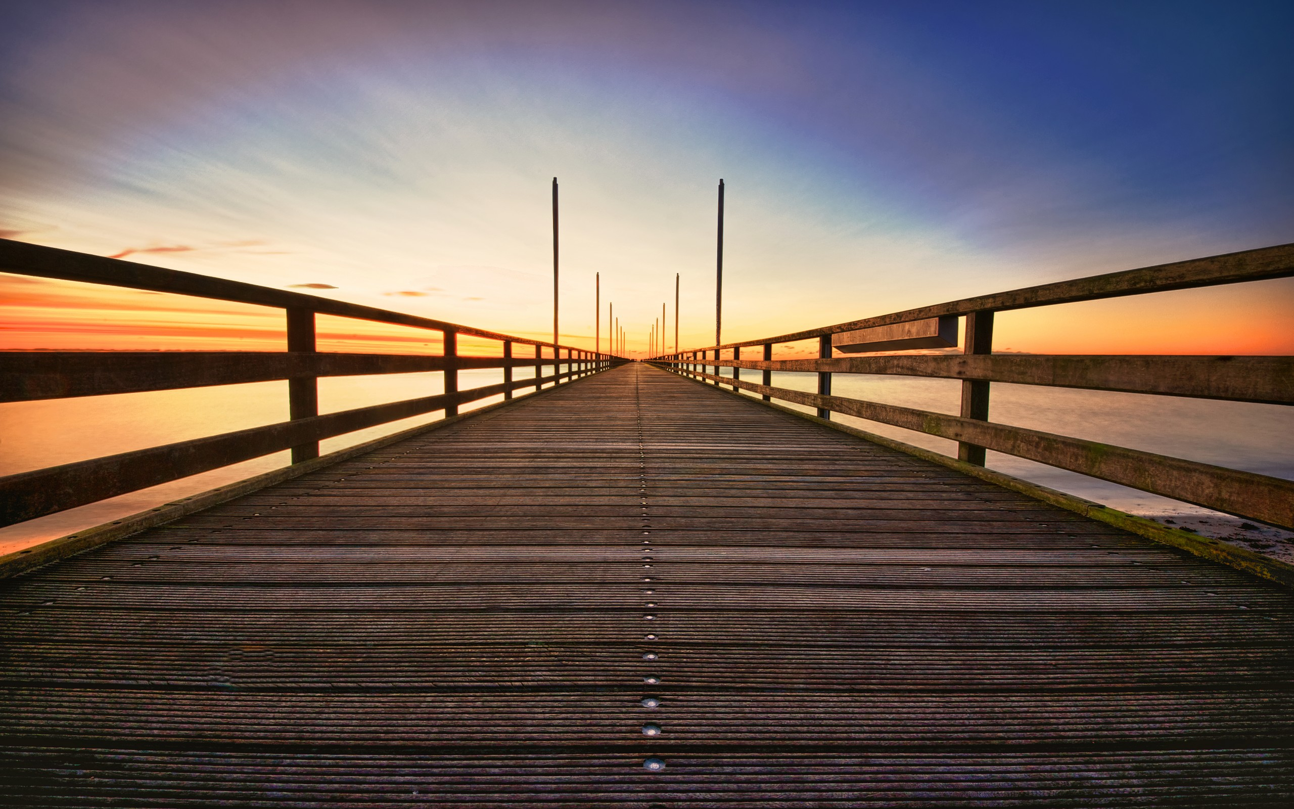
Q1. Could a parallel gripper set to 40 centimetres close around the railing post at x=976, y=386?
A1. yes

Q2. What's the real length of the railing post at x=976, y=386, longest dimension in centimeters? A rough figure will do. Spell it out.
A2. ninety-five centimetres

